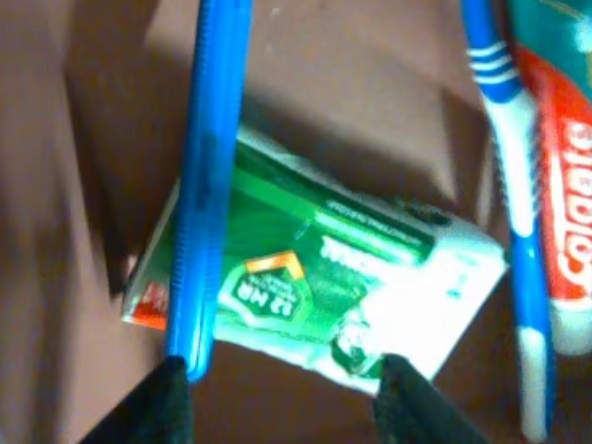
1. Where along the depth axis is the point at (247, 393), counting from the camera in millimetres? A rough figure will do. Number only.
180
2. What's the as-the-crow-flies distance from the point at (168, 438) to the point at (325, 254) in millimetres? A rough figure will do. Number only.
57
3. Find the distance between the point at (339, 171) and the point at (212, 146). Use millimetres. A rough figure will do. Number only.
50
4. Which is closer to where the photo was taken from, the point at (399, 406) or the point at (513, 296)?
point at (399, 406)
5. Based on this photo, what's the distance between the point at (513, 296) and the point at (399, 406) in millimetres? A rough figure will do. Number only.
89
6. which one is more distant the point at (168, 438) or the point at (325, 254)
point at (325, 254)
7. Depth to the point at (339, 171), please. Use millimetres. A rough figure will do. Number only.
148
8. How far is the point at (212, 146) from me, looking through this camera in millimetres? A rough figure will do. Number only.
108
